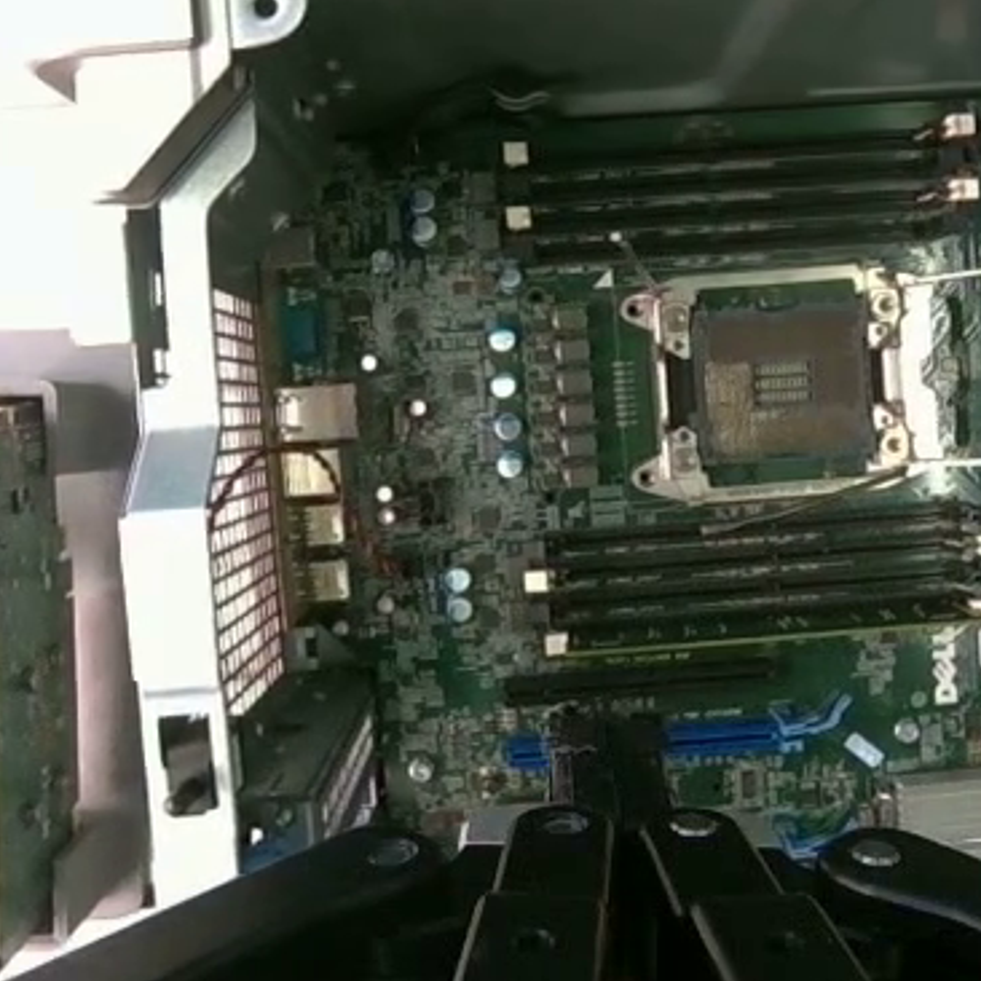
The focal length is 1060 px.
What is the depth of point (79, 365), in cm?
36.3
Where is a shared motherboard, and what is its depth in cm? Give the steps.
Location: (767, 430)
Edge pixels: (727, 115), (762, 827)
Apparent size = √((762 − 727)² + (827 − 115)²) = 713 px
Physical size ≈ 23.9 cm
Depth = focal length × physical size ÷ apparent size = 1060 × 23.9 ÷ 713 = 35.5 cm
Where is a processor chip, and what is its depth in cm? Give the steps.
Location: (778, 376)
Edge pixels: (696, 385), (870, 378)
Apparent size = √((870 − 696)² + (385 − 378)²) = 174 px
Physical size ≈ 5.8 cm
Depth = focal length × physical size ÷ apparent size = 1060 × 5.8 ÷ 174 = 35.3 cm
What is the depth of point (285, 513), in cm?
32.7
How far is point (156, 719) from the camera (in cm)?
20.3
